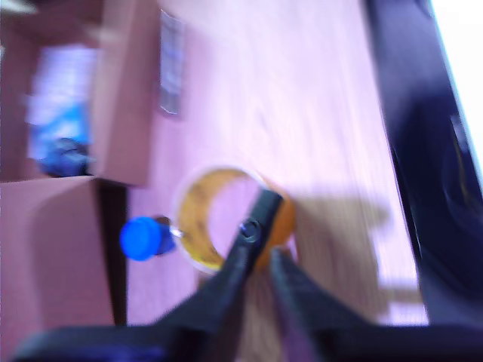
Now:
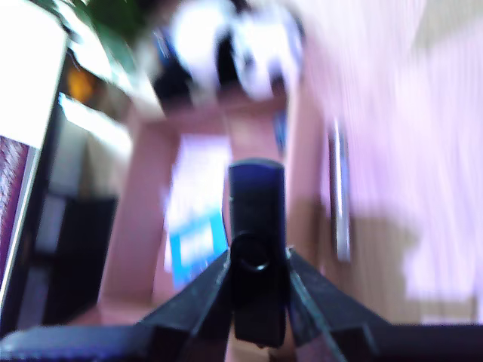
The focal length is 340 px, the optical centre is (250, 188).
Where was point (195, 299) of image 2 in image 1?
on the gripper
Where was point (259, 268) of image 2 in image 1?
moved
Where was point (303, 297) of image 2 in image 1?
on the gripper
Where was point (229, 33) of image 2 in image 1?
out of view
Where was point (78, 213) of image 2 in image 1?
out of view
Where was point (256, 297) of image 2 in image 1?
moved
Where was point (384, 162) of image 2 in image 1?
[199, 35]
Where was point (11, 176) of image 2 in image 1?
out of view
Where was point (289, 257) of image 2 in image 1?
on the gripper
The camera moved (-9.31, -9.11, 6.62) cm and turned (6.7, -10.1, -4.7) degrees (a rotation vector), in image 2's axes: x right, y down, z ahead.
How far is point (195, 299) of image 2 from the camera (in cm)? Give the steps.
Match in image 1: it moves with the camera, so can't triangulate
Depth ≈ 9.2 cm
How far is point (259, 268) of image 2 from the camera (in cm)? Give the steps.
Match in image 1: it moved, so can't triangulate
Depth ≈ 11.3 cm
